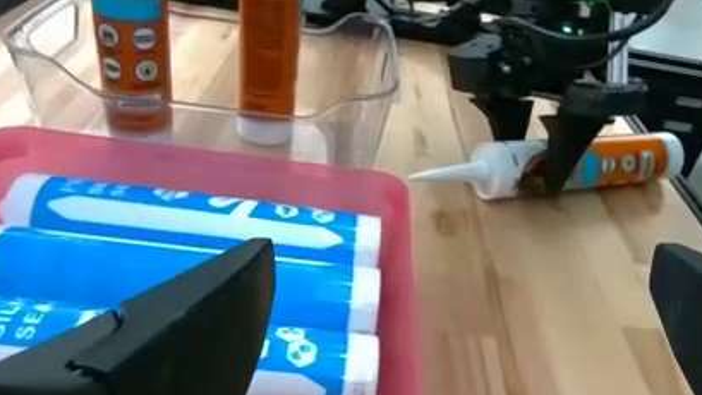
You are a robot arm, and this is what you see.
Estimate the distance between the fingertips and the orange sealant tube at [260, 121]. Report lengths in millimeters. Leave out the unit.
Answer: 294
